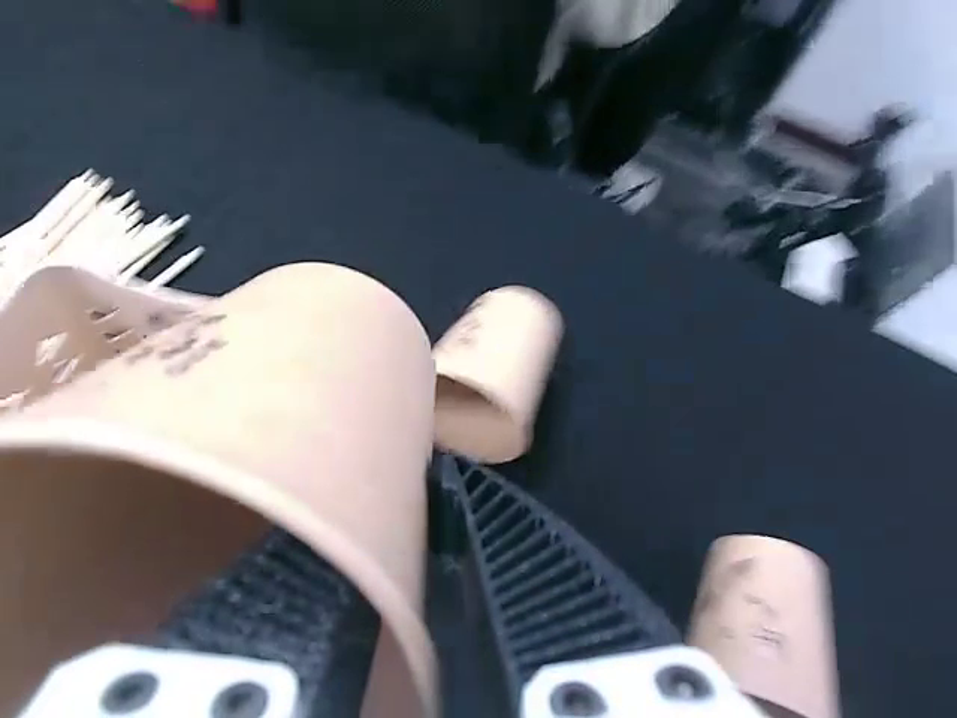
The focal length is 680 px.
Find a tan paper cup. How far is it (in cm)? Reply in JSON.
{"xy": [763, 609], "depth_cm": 35.3}
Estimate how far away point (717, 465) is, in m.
0.451
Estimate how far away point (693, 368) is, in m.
0.485
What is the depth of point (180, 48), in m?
0.529
